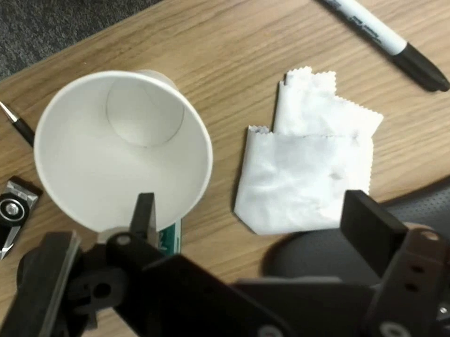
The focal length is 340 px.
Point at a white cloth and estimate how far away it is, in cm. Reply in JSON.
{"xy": [305, 178], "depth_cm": 27.6}
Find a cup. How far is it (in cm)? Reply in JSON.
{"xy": [118, 154], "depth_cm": 24.8}
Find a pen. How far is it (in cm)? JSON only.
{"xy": [18, 125], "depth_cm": 27.0}
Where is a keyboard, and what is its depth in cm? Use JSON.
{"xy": [446, 201], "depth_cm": 27.2}
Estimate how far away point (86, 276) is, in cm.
10.8
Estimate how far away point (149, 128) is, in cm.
27.0
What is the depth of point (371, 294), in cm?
9.3
